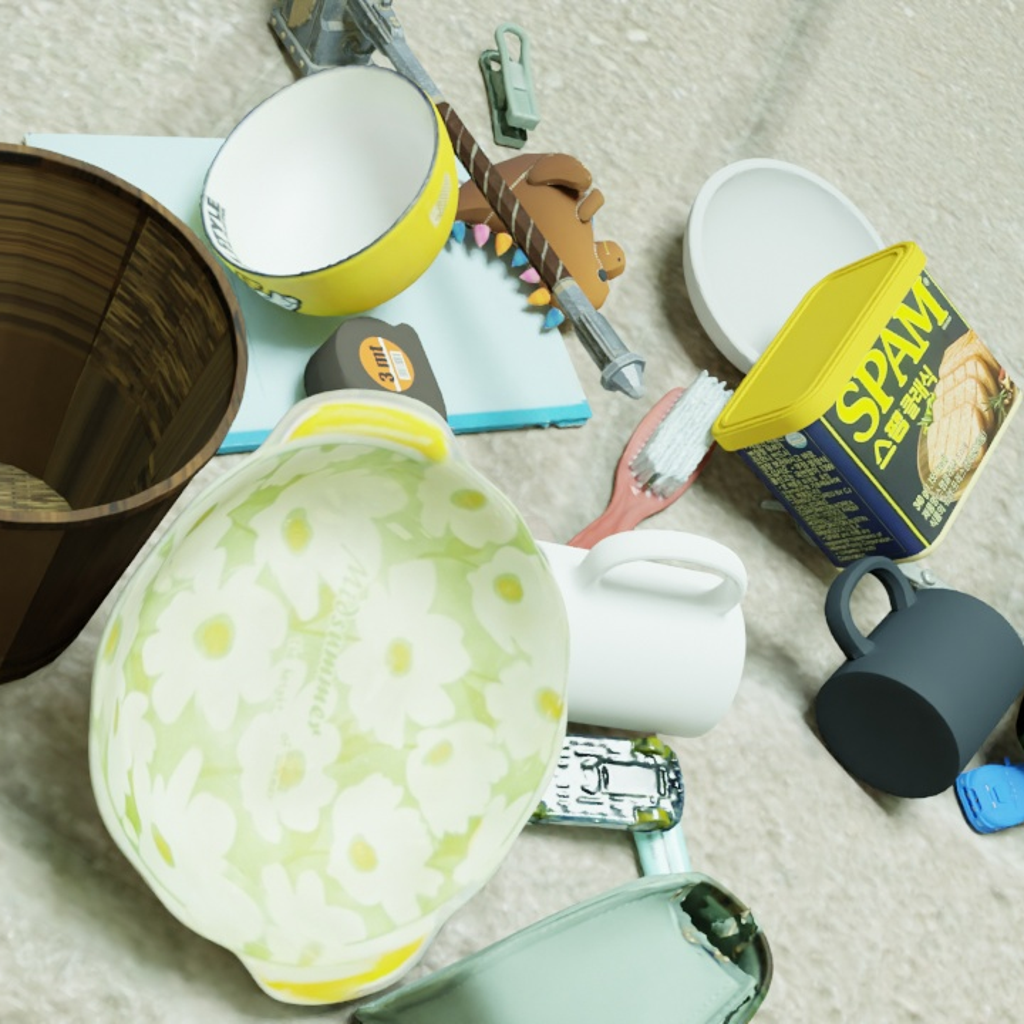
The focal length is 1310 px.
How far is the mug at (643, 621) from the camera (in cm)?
55.3
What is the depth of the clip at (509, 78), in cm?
75.6
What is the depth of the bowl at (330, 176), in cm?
60.2
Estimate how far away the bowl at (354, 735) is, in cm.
48.5
